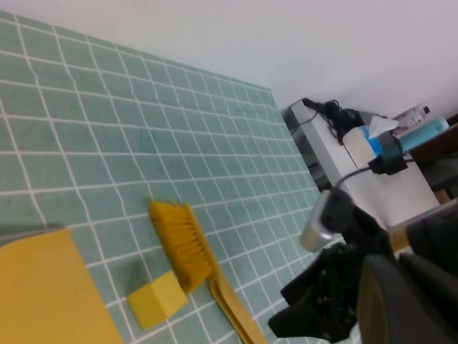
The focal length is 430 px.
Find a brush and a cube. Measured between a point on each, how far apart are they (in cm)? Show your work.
Brush: at (179, 241), depth ≈ 48.1 cm
Cube: at (157, 299), depth ≈ 38.8 cm
Offset across the image ≈ 4.0 cm
Depth offset = 48.1 - 38.8 = 9.3 cm
Distance = √(offset across the image² + depth offset²) = √(4.0² + 9.3²) = 10.1 cm
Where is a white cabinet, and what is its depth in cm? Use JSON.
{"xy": [390, 196], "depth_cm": 133.8}
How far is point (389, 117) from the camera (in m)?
1.771
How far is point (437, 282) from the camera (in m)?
0.094
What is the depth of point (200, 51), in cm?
70.4
